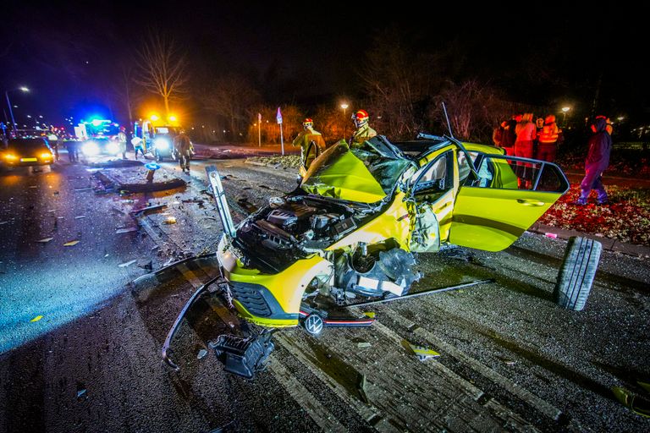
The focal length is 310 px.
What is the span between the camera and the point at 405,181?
3580 millimetres

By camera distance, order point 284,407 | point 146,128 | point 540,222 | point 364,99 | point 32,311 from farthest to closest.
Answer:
point 364,99, point 146,128, point 540,222, point 32,311, point 284,407

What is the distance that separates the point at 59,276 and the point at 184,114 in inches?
1530

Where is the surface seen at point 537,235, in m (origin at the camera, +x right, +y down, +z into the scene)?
(3.70, 0.33, 5.47)

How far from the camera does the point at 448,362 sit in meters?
2.60

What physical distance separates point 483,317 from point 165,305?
3396 millimetres

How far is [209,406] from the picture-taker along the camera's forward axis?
2.22 meters

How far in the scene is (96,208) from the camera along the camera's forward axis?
7.61 metres

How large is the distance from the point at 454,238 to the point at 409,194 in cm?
108

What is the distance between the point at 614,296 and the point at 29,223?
9.86m

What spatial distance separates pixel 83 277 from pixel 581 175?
13.0 metres

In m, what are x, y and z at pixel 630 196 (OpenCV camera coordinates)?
(7.06, -0.46, 7.26)

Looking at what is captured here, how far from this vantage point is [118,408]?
2.23 metres

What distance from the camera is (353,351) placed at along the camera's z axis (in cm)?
274

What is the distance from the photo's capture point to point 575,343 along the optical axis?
2.81 metres

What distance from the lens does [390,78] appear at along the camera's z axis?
19609 mm

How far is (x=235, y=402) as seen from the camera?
2258 mm

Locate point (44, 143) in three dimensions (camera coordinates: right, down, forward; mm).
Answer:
(-13676, -3569, 15289)

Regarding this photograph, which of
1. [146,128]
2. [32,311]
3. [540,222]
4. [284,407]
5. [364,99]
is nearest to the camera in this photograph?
[284,407]

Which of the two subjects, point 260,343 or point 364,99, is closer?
point 260,343

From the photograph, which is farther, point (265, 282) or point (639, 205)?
point (639, 205)

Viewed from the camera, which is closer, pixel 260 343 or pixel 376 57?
pixel 260 343

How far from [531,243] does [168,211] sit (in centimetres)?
738
